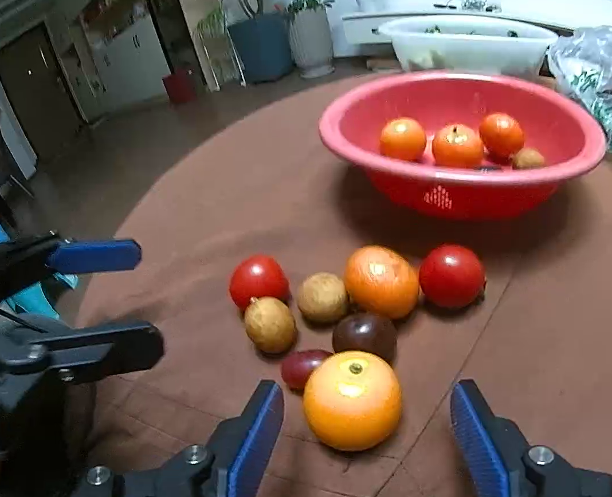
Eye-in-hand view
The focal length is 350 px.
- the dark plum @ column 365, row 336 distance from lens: 139 mm
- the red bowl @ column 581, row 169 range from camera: 133 mm
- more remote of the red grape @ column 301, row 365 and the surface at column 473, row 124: The surface at column 473, row 124
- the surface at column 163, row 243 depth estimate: 282 mm
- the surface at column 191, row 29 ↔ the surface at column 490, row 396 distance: 3233 mm
